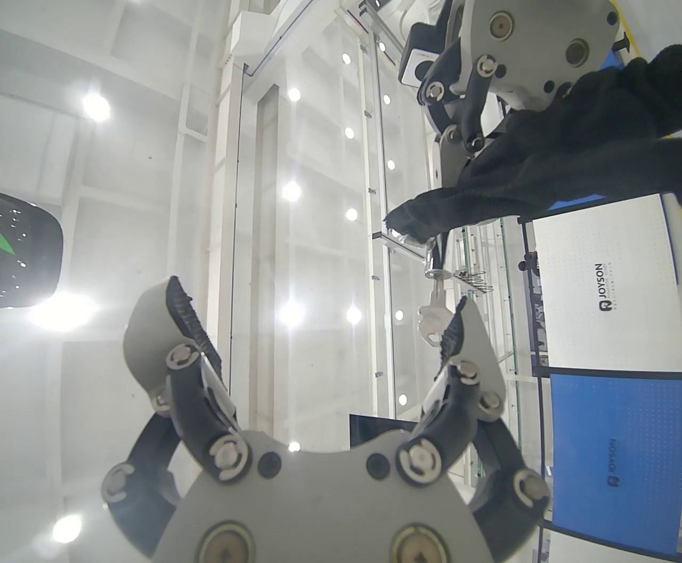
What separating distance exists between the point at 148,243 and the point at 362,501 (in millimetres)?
4479

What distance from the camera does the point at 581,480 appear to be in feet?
6.25

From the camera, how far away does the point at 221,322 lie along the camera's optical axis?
12.616 feet

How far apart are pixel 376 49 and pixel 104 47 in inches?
178.43

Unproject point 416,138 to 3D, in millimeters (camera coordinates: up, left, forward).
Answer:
(3623, -2224, 6139)

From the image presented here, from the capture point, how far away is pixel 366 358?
497.9cm

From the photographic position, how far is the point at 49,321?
280.6cm

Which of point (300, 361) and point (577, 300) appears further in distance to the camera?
point (300, 361)

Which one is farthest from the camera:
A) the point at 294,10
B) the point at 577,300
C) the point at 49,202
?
the point at 294,10

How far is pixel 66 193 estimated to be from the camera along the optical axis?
10.013ft

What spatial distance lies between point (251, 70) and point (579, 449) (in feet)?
23.06

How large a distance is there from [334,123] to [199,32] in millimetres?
2880

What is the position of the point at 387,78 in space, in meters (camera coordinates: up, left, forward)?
(4.677, -1.391, 5.535)

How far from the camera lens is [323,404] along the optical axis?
446.1 centimetres

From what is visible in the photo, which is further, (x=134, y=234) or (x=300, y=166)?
(x=300, y=166)

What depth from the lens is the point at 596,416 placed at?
1900mm

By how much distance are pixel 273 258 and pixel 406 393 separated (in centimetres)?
397.6

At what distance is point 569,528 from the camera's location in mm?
1900

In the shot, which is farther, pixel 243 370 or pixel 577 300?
pixel 243 370

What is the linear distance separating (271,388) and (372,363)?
5.998 feet

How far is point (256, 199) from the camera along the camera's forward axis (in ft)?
15.78

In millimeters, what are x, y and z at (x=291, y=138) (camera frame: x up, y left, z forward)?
(2704, 639, 4626)

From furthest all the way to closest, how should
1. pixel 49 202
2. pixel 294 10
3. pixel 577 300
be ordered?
pixel 294 10
pixel 49 202
pixel 577 300
